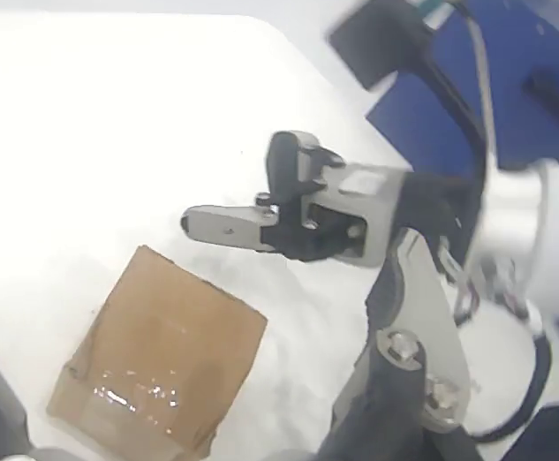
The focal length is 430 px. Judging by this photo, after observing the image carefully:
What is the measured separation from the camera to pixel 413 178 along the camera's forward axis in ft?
0.822

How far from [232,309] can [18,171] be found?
22.0 cm

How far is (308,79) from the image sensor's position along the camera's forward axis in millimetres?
602

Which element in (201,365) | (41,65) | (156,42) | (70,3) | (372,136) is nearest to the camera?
(201,365)

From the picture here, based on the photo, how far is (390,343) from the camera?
9.4cm

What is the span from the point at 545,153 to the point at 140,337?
511 mm

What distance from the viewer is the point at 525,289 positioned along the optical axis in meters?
0.216

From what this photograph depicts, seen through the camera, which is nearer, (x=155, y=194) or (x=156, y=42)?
(x=155, y=194)

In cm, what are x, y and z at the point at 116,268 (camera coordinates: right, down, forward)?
(-11.9, 2.8, 29.7)

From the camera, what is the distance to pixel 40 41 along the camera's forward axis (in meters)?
0.398

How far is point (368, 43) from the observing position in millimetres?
193

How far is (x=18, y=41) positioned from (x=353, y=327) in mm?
429

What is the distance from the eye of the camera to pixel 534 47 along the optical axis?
0.530m

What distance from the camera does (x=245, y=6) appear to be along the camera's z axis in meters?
2.173

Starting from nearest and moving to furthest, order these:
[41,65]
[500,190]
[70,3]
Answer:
[500,190] → [41,65] → [70,3]

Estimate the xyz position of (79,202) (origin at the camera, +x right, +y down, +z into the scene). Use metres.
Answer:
(-0.156, -0.022, 0.312)

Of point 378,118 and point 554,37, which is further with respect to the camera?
point 378,118

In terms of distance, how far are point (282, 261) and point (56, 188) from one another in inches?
7.92

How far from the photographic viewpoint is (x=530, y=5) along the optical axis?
0.536 metres

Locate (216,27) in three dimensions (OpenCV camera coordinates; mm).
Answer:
(-84, -284, 578)

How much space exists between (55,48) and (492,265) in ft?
1.416

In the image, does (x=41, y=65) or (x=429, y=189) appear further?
(x=41, y=65)

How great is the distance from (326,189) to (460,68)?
0.419 metres
